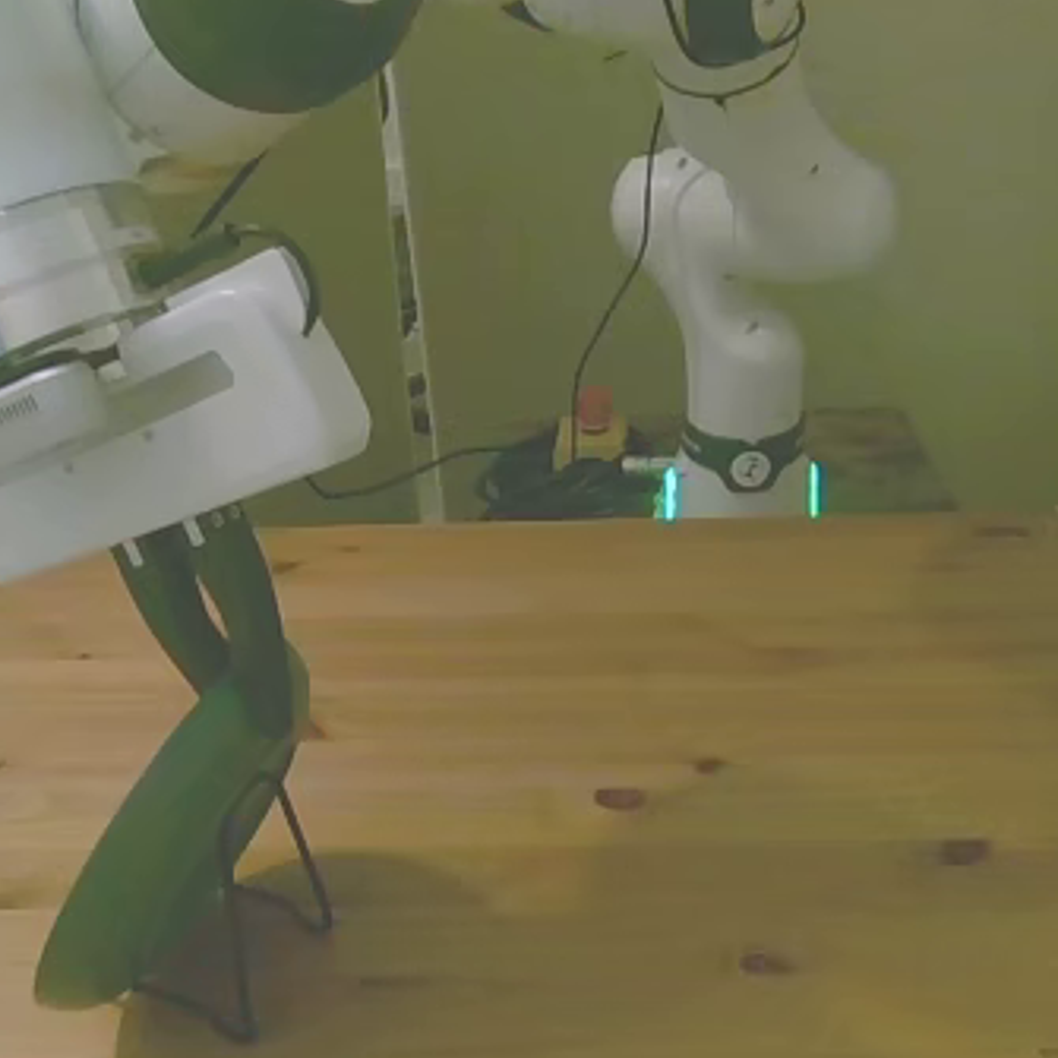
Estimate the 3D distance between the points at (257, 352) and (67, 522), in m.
0.125
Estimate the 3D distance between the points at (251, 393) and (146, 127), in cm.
13.0
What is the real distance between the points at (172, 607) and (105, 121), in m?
0.191
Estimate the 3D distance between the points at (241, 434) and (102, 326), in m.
0.068
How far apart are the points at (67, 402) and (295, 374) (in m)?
0.108
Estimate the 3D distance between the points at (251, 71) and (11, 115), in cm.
8.6
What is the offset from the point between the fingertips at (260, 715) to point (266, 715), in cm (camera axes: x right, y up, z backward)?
0.7, 0.1, 1.6
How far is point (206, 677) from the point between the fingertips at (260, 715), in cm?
2.8
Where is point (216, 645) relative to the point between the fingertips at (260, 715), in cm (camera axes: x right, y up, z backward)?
-1.8, 3.0, 0.3
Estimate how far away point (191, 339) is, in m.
0.452
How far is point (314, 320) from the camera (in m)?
0.461
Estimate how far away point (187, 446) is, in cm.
47.0
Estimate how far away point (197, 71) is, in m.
0.451
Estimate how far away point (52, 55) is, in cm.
44.6
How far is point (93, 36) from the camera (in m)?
0.472
